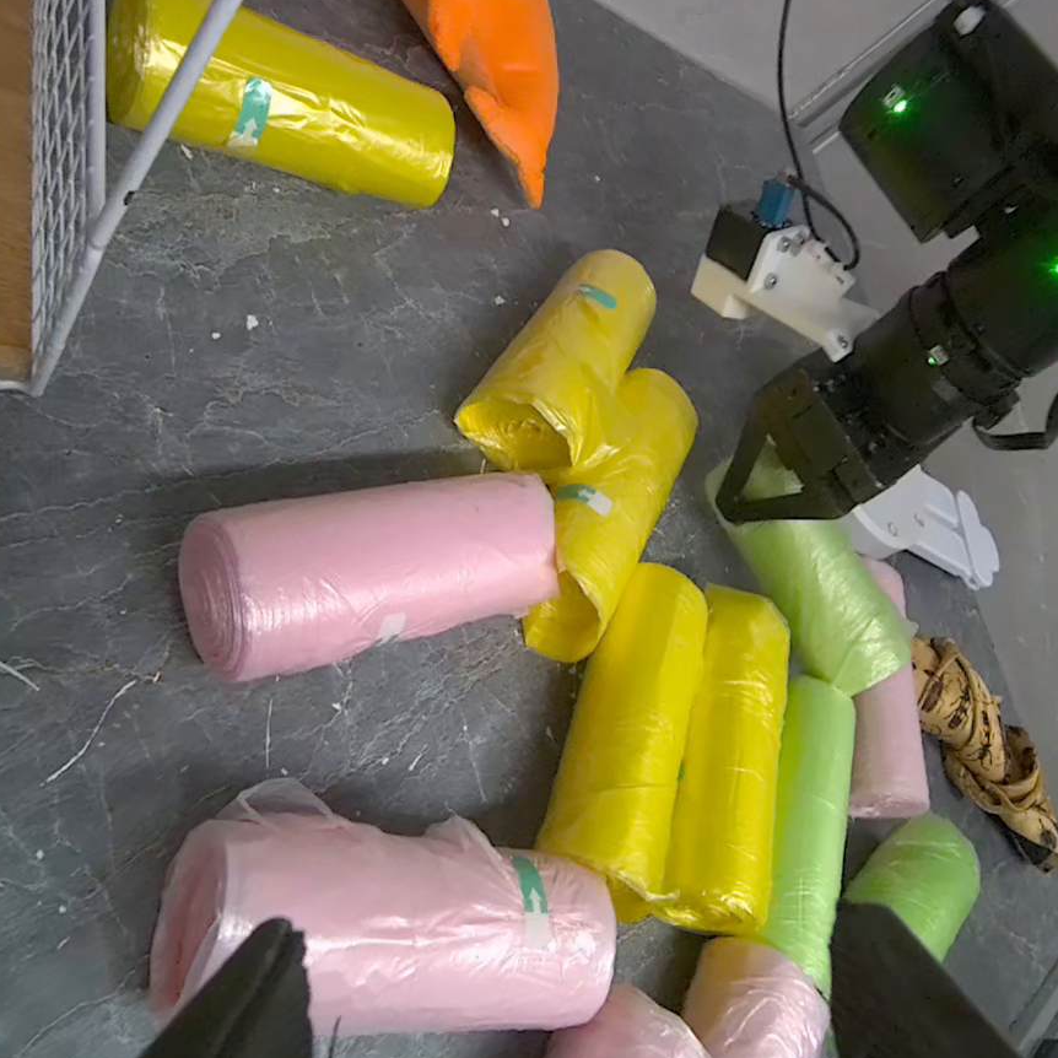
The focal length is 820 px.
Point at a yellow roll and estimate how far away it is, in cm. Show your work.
Position in the image: (621, 756)
Edge pixels: (596, 871), (679, 575)
Span in pixels = √((679 − 596)² + (871 − 575)²) = 307 px
True span ≈ 12.4 cm
Distance = focal length × true span ÷ span in pixels = 820 × 12.4 ÷ 307 = 33.1 cm
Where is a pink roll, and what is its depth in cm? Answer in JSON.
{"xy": [327, 577], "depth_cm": 25.3}
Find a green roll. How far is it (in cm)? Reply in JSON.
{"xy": [916, 874], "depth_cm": 42.6}
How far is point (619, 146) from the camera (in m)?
0.56
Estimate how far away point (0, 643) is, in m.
0.23
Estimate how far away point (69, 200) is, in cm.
22.8
